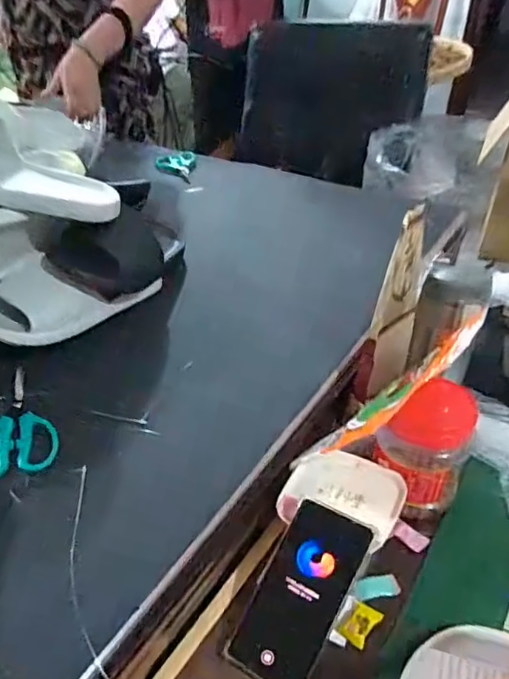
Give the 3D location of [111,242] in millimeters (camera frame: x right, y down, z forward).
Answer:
(-188, -123, 719)

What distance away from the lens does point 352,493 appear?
54.9cm

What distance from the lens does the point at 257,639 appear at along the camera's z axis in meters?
0.46

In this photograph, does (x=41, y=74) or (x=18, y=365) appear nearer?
(x=18, y=365)

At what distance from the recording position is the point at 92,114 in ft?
4.04

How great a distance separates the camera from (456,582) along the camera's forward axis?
525mm

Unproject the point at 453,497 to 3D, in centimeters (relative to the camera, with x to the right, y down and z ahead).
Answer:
(21.4, 17.5, 59.7)

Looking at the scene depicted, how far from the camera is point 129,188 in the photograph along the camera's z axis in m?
0.72

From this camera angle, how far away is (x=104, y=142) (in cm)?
129.7

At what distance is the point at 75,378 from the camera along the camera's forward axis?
2.014ft

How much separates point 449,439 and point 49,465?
401 millimetres

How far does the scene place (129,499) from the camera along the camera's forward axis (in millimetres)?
525

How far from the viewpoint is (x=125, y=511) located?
518mm

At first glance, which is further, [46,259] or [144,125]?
[144,125]

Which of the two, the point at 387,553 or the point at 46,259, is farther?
the point at 46,259

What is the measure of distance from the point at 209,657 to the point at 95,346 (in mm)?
370

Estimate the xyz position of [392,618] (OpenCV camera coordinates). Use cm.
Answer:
(13.1, 26.7, 50.5)

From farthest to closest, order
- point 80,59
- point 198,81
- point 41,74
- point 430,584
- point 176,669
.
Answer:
1. point 198,81
2. point 41,74
3. point 80,59
4. point 430,584
5. point 176,669

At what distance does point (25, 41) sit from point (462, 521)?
133.9cm

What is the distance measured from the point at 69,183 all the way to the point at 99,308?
0.15m

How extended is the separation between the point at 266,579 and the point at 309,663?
0.08 m

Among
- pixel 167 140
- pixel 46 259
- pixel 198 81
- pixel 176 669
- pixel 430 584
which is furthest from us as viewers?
pixel 198 81

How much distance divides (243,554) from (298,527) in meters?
0.08
